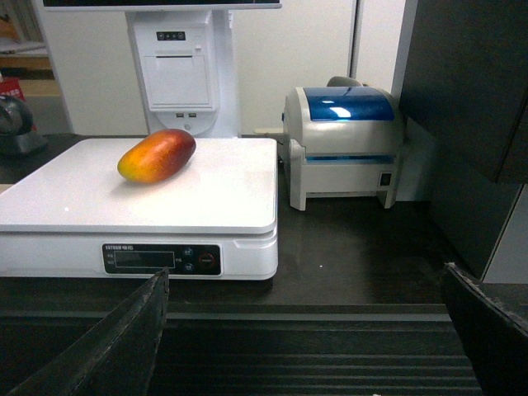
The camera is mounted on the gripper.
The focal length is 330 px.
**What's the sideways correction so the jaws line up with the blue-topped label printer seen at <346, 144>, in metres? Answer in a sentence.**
Seen from the wrist camera, the blue-topped label printer seen at <346, 144> is offset from the fingertips by 0.099m right.

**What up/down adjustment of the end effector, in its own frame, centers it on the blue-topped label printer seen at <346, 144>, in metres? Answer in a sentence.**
The TCP, moving up or down in gripper coordinates to center on the blue-topped label printer seen at <346, 144>, needs to go 0.100m down.

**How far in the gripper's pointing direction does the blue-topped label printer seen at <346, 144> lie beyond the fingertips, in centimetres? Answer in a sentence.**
The approach-axis offset between the TCP and the blue-topped label printer seen at <346, 144> is 39.8cm.

